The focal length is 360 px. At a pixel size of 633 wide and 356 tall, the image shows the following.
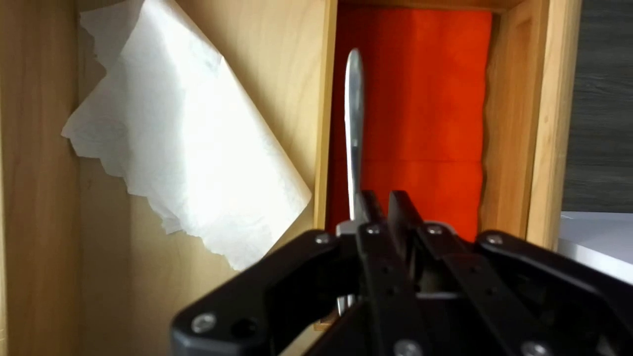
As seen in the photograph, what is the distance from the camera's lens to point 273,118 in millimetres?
314

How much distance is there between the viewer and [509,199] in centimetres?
27.8

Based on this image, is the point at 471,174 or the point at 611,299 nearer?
the point at 611,299

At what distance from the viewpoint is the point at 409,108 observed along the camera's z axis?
305mm

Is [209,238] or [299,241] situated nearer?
[299,241]

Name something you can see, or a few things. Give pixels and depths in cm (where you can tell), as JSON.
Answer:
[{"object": "fork", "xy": [353, 133]}, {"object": "wooden divider", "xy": [324, 113], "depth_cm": 26.7}]

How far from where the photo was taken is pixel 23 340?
255 millimetres

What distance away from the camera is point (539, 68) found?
0.252 meters

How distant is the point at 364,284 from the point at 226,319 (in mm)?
35

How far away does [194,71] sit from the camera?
29.5cm

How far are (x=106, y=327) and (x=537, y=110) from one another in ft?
1.300

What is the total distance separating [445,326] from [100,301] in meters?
0.334

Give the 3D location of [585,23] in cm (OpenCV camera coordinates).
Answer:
(76.9, -44.6, 104.5)

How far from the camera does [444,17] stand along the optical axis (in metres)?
0.297

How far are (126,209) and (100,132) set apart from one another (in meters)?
0.068

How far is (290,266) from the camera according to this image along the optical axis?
105 millimetres

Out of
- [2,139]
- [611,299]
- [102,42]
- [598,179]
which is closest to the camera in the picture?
[611,299]

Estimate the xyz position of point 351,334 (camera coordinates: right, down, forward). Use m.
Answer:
(0.008, 0.036, 0.083)
